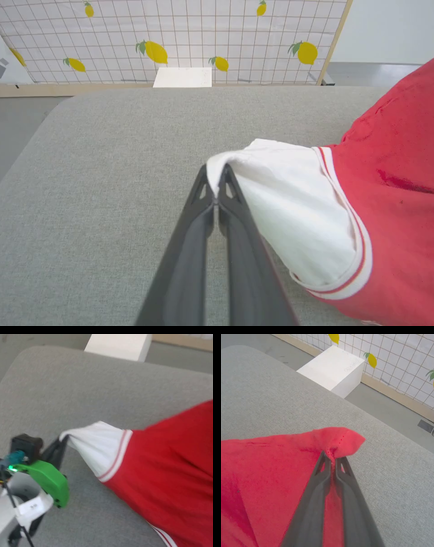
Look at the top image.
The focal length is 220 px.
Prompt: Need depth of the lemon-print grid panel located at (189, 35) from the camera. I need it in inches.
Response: 31.7 inches.

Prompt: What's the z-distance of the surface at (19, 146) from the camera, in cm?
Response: 83.5 centimeters.

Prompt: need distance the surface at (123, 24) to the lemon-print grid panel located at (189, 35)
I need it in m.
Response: 0.243 meters.

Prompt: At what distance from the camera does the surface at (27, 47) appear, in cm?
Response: 80.7 centimeters.

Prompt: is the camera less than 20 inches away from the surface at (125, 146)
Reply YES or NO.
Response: YES.

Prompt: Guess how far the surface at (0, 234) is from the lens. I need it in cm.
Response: 24.9 centimeters.

